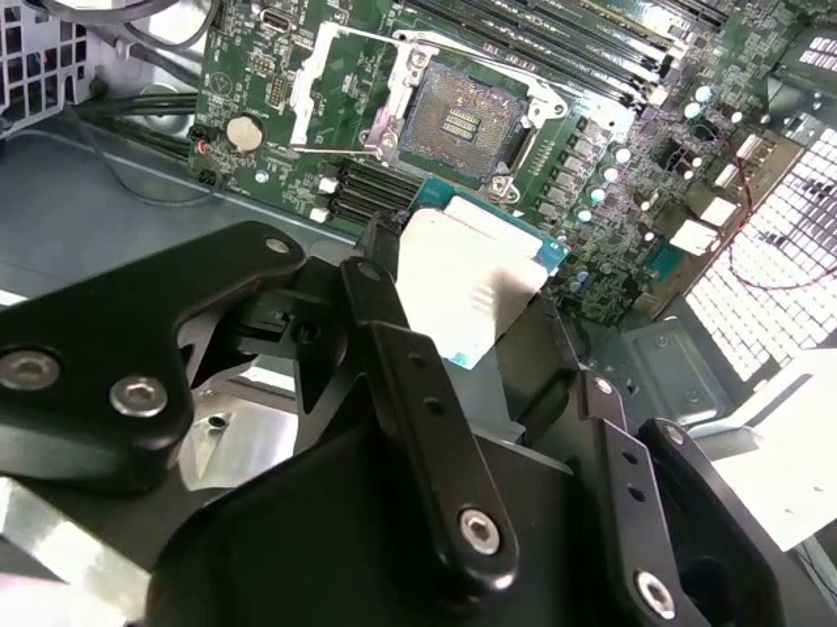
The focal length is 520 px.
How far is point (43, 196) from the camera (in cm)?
25.1
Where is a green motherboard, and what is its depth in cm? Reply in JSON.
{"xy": [580, 114], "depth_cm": 28.8}
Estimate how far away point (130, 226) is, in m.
0.257
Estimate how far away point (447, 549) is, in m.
0.059
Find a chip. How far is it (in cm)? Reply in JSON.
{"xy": [463, 120], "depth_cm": 29.1}
